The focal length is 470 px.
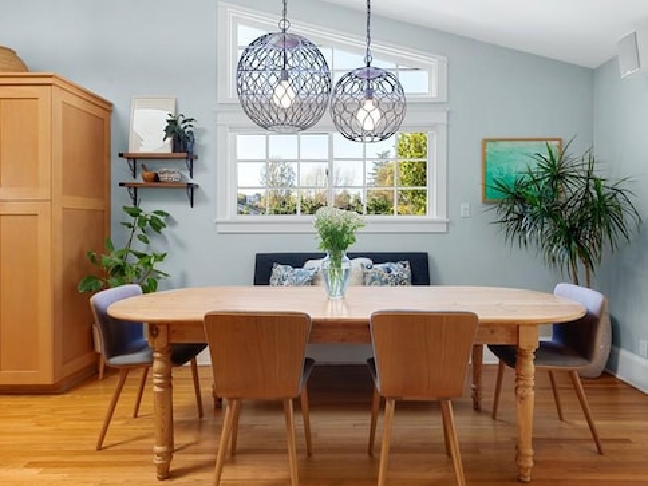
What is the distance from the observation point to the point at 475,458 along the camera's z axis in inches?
89.5

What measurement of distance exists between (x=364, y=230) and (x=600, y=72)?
2275 millimetres

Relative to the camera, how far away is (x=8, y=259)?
315 cm

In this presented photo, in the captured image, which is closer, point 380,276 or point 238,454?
point 238,454

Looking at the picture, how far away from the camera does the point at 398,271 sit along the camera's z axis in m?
3.70

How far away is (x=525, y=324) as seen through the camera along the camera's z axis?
1957 mm

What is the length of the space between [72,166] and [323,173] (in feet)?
6.27

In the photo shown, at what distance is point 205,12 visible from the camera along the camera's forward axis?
3924 mm

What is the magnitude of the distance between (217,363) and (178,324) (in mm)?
296

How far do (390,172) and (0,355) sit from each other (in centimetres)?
314

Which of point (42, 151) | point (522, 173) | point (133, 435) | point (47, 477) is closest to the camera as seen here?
point (47, 477)

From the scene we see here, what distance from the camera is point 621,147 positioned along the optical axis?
3.46 metres

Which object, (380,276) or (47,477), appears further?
(380,276)

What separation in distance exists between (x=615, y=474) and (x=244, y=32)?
3.95 m

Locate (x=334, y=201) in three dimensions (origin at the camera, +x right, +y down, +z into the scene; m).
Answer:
(0.09, -0.36, 4.06)

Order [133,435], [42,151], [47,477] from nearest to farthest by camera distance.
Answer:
1. [47,477]
2. [133,435]
3. [42,151]

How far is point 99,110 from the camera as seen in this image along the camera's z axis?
3.76m

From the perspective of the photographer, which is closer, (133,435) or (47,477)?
(47,477)

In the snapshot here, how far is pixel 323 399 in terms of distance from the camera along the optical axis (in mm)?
3042

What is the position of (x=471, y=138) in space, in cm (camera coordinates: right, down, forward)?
(123, -87, 390)

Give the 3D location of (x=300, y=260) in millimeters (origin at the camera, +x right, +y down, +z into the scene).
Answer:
(-190, 140, 3857)

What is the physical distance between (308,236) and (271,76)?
6.28 feet

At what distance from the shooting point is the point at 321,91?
2259 mm
